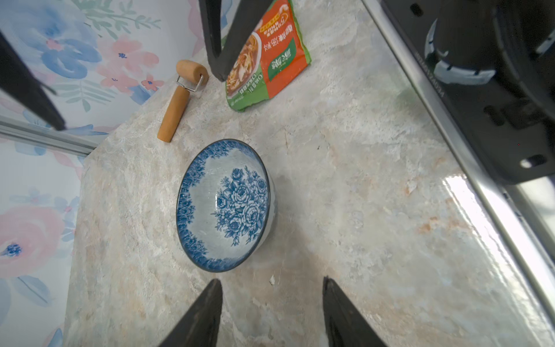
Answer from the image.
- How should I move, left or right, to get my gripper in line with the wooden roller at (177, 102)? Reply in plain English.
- Left, as far as I can tell.
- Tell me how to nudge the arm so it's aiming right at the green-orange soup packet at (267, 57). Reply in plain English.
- Approximately 0.3 inches to the left and 4.1 inches up.
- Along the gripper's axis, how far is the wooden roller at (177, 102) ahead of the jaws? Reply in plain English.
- 11.1 inches ahead.
